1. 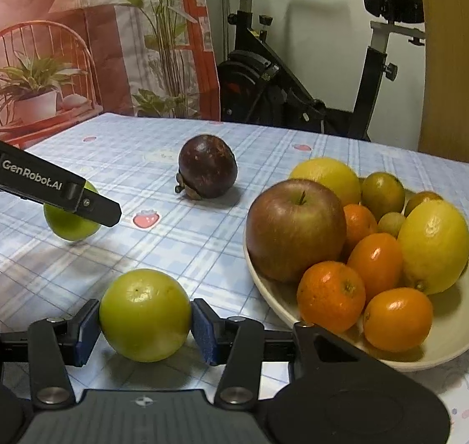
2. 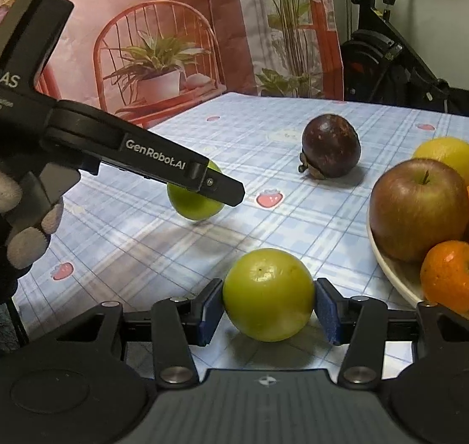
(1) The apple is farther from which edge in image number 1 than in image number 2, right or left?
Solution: right
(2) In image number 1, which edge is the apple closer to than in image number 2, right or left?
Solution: left
